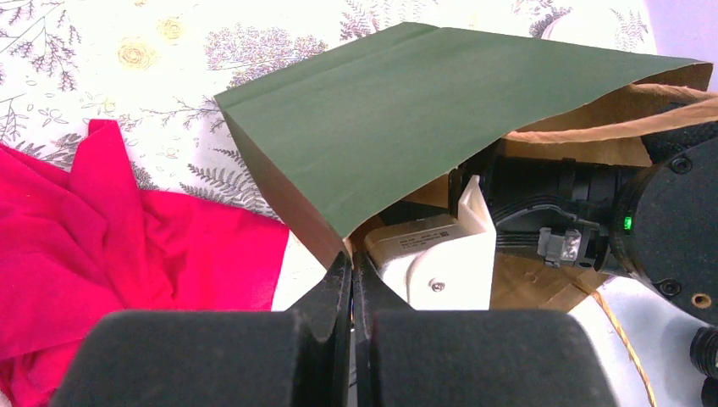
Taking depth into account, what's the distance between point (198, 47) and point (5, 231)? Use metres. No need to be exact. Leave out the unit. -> 0.22
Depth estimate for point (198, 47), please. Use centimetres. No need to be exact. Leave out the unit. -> 35
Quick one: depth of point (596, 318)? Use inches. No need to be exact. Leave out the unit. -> 22
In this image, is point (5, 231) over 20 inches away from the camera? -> No.
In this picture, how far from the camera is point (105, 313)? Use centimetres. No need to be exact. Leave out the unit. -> 26
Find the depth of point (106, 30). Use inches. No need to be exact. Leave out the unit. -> 13
